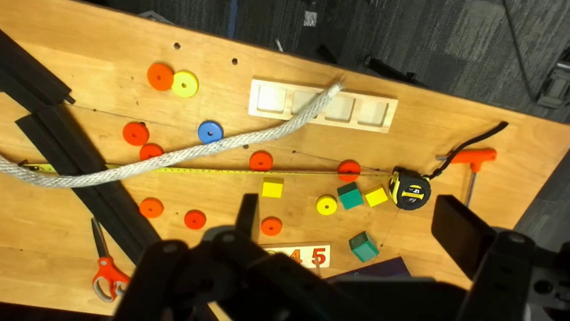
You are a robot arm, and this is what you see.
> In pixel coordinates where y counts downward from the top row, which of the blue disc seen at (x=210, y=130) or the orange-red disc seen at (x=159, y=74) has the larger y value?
the blue disc
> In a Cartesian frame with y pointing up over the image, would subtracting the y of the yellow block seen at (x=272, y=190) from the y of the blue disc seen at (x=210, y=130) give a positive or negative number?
positive
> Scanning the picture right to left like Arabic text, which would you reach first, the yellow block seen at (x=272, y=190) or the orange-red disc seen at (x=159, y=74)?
the yellow block
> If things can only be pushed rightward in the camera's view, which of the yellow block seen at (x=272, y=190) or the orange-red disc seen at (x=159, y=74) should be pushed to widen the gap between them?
the yellow block
